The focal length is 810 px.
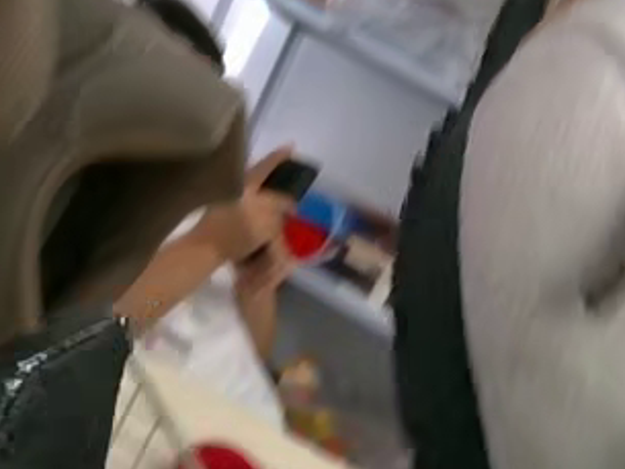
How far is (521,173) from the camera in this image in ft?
0.389

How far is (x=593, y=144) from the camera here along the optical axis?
0.387 ft

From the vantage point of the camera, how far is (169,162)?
8.97 inches

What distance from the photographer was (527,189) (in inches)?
4.61

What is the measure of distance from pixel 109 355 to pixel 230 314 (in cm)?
99.3

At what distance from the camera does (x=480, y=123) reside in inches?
5.07

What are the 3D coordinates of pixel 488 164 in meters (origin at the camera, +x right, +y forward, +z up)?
(0.027, 0.122, 0.010)

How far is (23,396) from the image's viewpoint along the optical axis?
70mm

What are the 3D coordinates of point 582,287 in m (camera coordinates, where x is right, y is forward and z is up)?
(0.037, 0.110, -0.007)

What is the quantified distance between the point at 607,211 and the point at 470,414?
3.5cm

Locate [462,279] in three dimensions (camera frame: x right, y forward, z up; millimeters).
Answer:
(22, 117, -7)

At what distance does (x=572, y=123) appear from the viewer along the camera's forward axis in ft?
0.395

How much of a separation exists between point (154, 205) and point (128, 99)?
4.2 centimetres

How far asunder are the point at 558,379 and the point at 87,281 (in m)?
0.163

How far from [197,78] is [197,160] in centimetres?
2.4

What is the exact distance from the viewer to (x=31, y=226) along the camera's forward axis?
0.196m

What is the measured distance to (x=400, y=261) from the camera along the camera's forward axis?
5.47 inches
